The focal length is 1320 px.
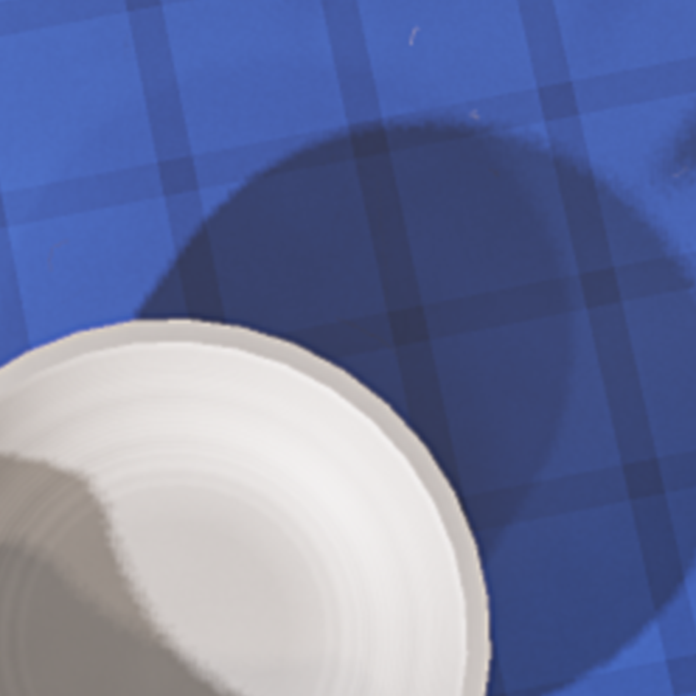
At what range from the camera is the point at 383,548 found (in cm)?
18.4

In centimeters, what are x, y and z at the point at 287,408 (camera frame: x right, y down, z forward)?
(-0.8, 0.8, 18.3)

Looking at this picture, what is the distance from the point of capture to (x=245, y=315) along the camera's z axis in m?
0.199

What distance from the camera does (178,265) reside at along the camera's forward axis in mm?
200

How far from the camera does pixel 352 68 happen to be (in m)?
0.208

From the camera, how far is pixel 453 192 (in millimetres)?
205

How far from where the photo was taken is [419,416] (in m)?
0.198

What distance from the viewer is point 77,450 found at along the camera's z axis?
7.30 inches

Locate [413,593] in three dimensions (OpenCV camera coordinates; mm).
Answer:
(9, 34, 181)

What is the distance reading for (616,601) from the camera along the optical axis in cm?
19.5

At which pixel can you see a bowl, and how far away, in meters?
[166, 632], 0.185 meters
